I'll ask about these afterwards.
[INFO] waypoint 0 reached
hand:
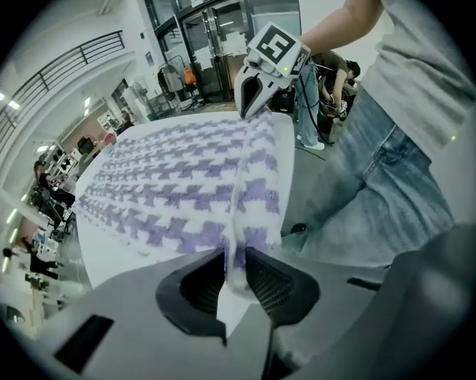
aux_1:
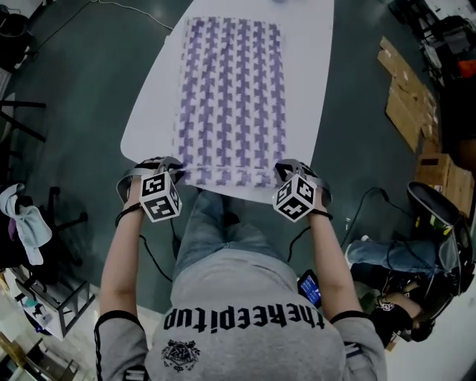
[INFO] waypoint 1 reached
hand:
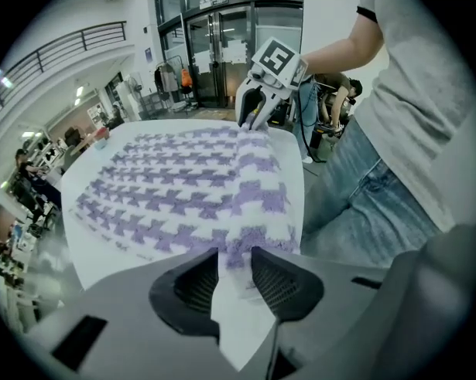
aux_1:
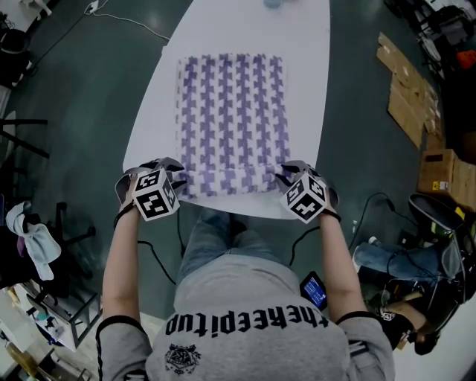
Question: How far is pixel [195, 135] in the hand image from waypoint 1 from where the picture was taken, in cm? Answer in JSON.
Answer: {"result_cm": 32.6}

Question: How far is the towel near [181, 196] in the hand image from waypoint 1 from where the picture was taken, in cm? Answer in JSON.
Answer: {"result_cm": 19.3}

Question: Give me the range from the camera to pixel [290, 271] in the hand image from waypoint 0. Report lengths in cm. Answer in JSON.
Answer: {"result_cm": 6.1}

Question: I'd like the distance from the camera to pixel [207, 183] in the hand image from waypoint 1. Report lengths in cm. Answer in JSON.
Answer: {"result_cm": 21.1}

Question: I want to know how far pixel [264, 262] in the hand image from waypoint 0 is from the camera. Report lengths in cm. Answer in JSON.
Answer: {"result_cm": 7.9}

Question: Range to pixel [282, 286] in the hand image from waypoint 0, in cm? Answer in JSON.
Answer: {"result_cm": 6.0}

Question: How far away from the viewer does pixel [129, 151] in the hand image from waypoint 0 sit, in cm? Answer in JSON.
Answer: {"result_cm": 31.9}

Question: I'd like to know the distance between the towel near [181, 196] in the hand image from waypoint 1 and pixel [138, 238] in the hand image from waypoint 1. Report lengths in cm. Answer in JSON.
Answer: {"result_cm": 10.2}

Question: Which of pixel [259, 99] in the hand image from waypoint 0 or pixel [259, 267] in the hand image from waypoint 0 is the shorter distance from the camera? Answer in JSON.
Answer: {"result": "pixel [259, 267] in the hand image from waypoint 0"}

